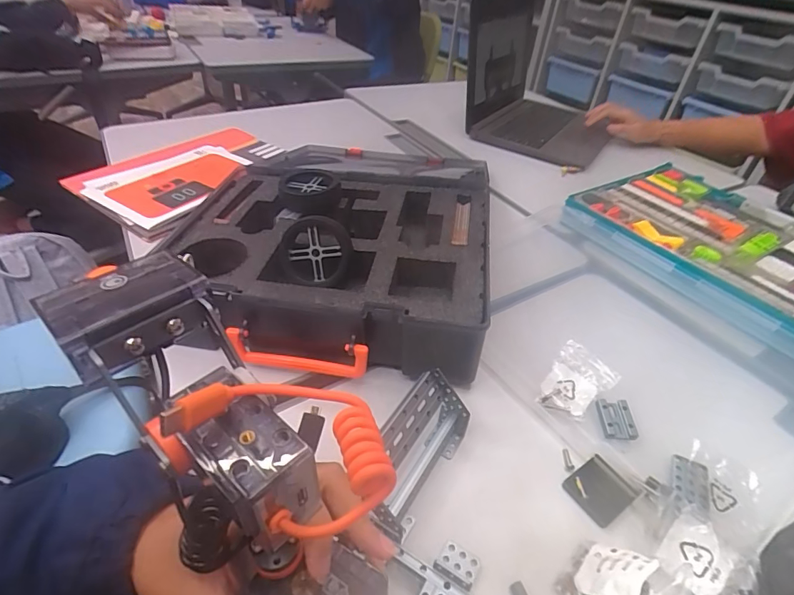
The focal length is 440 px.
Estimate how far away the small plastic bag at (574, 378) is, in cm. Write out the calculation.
Endpoints: (589, 351), (544, 406)
True span ≈ 6.0 cm
Span in pixels = √((589 − 544)² + (406 − 351)²) = 71 px
Depth = focal length × true span / span in pixels = 440 × 6.0 / 71 = 37.2 cm
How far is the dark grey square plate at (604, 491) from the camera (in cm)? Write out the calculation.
Endpoints: (578, 468), (621, 513)
True span ≈ 4.5 cm
Span in pixels = √((621 − 578)² + (513 − 468)²) = 62 px
Depth = focal length × true span / span in pixels = 440 × 4.5 / 62 = 31.9 cm
